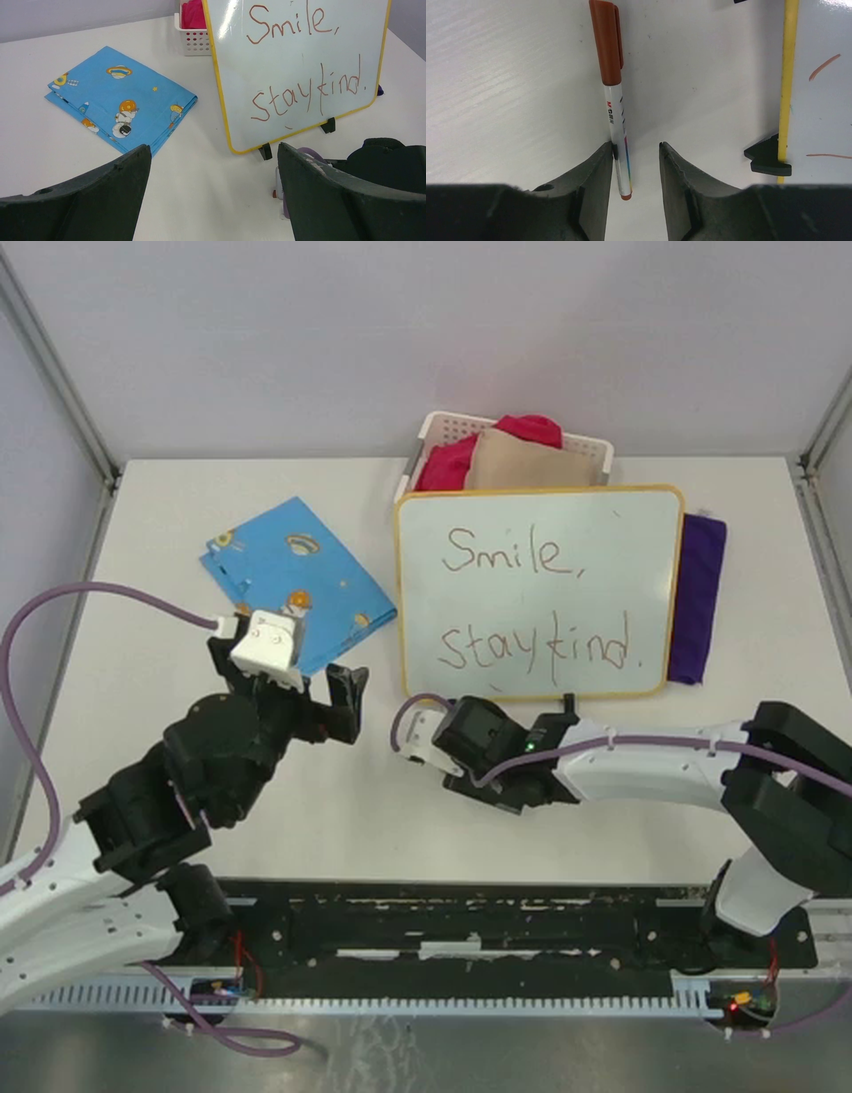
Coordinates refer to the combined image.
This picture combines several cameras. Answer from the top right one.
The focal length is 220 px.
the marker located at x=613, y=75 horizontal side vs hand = left
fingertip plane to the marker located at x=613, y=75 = 1.2 cm
